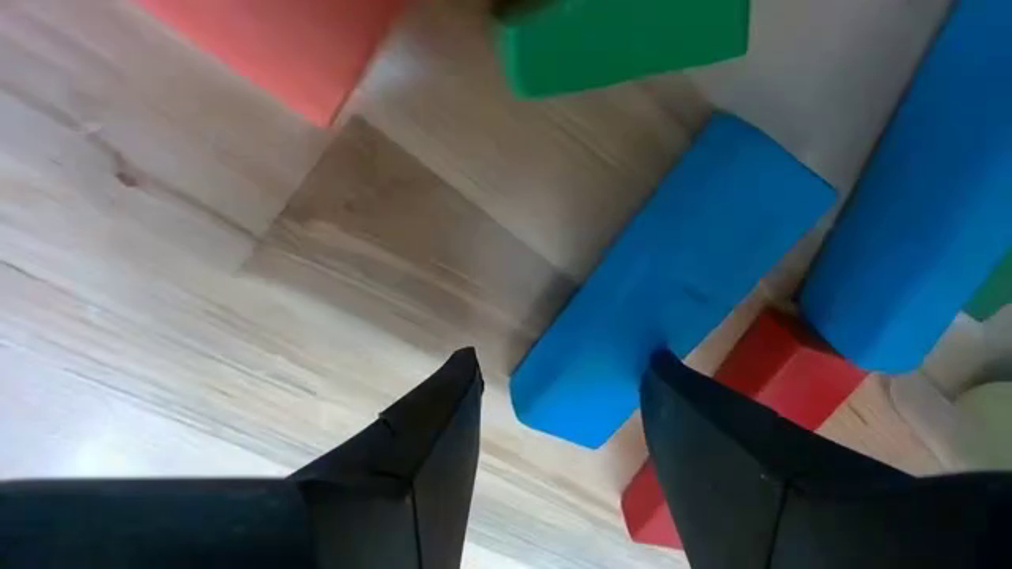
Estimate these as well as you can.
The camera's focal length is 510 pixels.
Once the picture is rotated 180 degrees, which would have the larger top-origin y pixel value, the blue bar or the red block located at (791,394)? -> the blue bar
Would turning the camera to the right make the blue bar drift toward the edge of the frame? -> no
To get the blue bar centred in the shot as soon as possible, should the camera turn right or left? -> right
